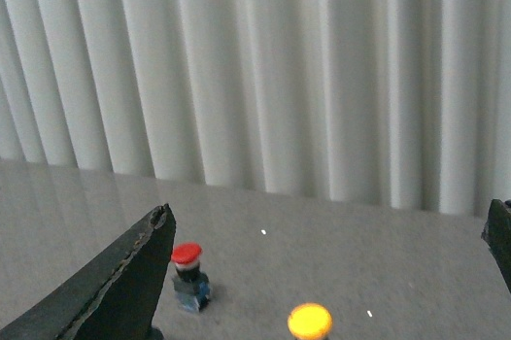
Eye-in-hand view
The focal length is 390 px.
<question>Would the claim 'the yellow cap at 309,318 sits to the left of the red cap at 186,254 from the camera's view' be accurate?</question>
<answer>no</answer>
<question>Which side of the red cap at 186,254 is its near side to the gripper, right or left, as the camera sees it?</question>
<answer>right</answer>
